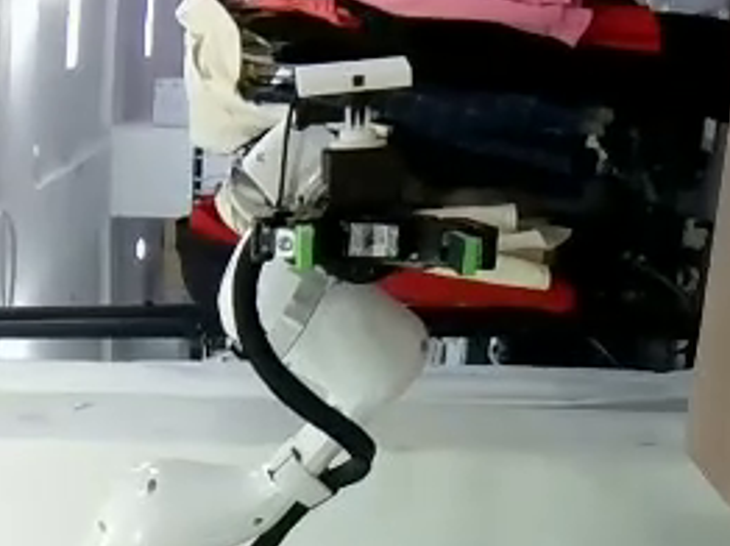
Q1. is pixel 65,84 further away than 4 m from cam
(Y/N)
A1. Y

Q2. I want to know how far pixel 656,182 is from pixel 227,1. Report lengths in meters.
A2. about 1.13 m

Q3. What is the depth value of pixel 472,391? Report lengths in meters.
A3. about 2.38 m

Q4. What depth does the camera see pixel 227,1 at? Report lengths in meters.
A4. about 1.91 m

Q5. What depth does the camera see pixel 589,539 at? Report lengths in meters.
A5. about 2.01 m

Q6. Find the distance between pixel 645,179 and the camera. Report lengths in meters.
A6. about 2.39 m

